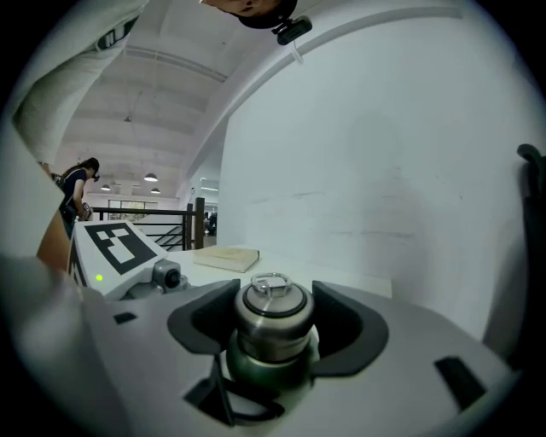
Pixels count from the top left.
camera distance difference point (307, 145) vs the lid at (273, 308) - 47.0 cm
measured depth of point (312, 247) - 51.6 cm
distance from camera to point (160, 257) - 8.7 cm
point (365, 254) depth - 37.1 cm
